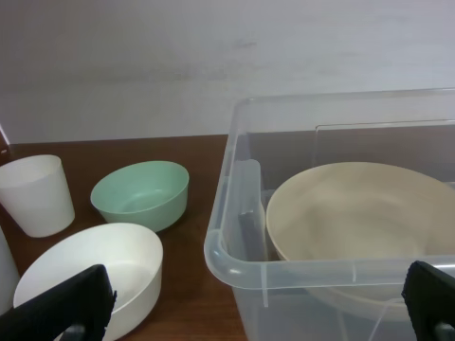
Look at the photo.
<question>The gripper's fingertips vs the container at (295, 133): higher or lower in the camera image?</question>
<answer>Lower.</answer>
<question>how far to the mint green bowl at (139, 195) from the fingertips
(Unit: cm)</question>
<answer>37.7 centimeters.</answer>
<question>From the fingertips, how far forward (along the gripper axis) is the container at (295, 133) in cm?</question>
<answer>28.7 centimeters.</answer>
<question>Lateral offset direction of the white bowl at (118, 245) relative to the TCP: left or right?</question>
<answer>Left.</answer>
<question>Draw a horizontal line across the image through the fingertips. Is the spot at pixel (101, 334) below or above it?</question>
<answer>Below.</answer>
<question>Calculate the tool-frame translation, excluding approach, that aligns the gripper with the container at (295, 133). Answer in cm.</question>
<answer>Right 4.0 centimeters, down 5.1 centimeters.</answer>
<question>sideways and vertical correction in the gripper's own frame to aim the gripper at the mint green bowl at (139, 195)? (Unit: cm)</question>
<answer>Left 17.2 centimeters, down 14.8 centimeters.</answer>
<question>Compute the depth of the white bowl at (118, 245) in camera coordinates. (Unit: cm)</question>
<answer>31.5 centimeters.</answer>
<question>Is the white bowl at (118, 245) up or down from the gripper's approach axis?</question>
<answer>Down.</answer>
